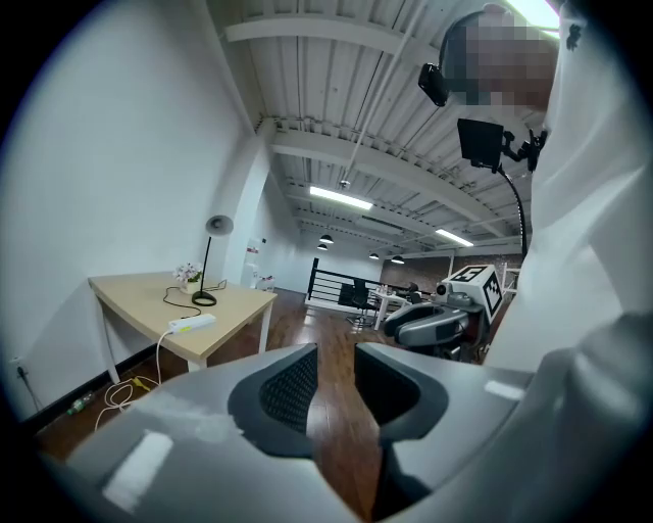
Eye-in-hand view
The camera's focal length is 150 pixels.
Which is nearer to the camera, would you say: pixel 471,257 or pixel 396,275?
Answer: From the camera's viewpoint, the closer of pixel 471,257 and pixel 396,275 is pixel 471,257.
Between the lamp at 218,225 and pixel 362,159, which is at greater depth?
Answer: Between pixel 362,159 and the lamp at 218,225, the one that lies farther from the camera is pixel 362,159.
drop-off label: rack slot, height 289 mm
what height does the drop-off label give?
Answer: 289 mm
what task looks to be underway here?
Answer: No clear task is visible; the gripper is open with nothing held in it.
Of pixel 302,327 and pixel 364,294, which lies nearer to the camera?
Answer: In this photo, of pixel 302,327 and pixel 364,294, the one closer to the camera is pixel 302,327.
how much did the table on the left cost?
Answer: can't tell from the photo
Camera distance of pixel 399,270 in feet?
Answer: Pixel 399,270 lies at roughly 14.9 feet from the camera.
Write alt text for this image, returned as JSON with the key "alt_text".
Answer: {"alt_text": "Fisheye view past grey gripper jaws of a room with a wood floor, white walls and a light wooden table"}
